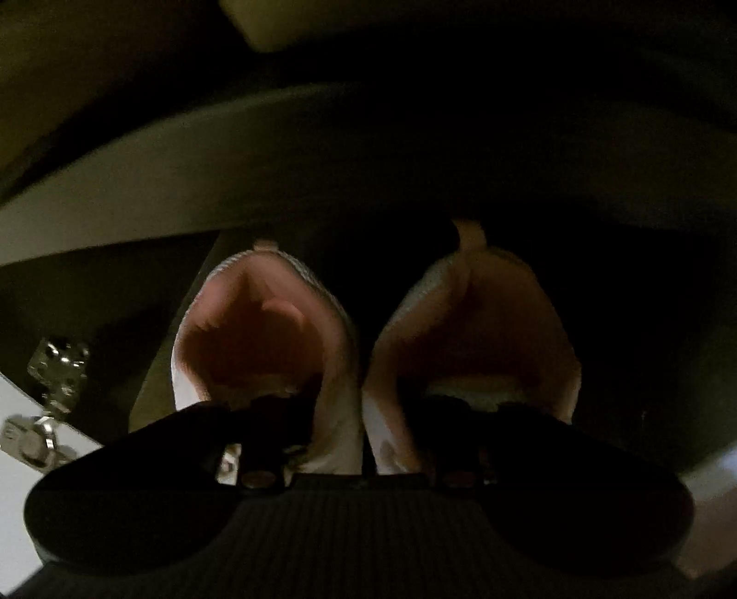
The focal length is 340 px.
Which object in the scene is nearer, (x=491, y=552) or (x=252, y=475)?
(x=491, y=552)

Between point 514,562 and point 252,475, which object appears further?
point 252,475

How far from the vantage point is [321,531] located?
4.3 centimetres

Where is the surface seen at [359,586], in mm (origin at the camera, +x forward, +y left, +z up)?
(33, 0, -38)

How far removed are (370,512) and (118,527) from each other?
4.3 centimetres

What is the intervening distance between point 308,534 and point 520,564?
32 millimetres

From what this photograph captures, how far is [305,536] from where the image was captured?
0.042 meters

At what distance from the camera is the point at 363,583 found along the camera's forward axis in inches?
1.33

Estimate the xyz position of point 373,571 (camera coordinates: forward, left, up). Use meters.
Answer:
(0.036, -0.001, -0.038)

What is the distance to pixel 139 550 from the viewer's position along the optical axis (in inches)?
1.25

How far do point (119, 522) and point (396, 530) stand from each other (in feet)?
0.150

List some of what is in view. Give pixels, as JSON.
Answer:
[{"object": "pale shelf", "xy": [231, 175]}]

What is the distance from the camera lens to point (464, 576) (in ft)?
0.111

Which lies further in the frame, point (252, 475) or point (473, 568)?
point (252, 475)

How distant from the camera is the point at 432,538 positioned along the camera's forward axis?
4.2cm

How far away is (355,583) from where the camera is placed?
0.111 feet

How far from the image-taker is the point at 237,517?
4.4 centimetres
